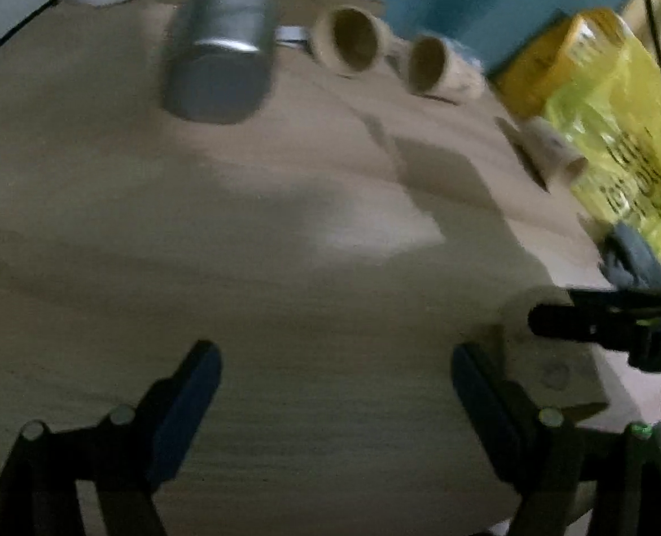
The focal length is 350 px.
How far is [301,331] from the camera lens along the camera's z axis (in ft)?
0.550

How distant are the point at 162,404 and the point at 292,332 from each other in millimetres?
92

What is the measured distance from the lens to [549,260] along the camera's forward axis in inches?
11.32

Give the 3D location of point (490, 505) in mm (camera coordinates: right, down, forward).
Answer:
(94, 141, 153)

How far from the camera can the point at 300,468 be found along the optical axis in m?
0.135

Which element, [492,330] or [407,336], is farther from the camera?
[492,330]

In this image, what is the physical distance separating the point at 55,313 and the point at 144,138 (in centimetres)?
12.0

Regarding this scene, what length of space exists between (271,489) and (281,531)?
2.1 centimetres

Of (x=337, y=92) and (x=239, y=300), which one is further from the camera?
(x=337, y=92)

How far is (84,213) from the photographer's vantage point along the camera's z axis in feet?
0.489

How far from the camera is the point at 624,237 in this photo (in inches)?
12.12

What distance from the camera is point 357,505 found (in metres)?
0.134

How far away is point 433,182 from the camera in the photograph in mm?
267

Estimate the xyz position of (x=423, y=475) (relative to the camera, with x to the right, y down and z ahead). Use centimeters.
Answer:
(4.8, 10.8, 15.2)

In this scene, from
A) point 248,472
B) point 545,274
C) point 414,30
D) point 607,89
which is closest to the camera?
point 248,472

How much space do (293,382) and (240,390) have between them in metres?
0.025

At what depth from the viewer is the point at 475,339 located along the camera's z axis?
8.11 inches

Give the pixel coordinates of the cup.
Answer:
(550, 366)
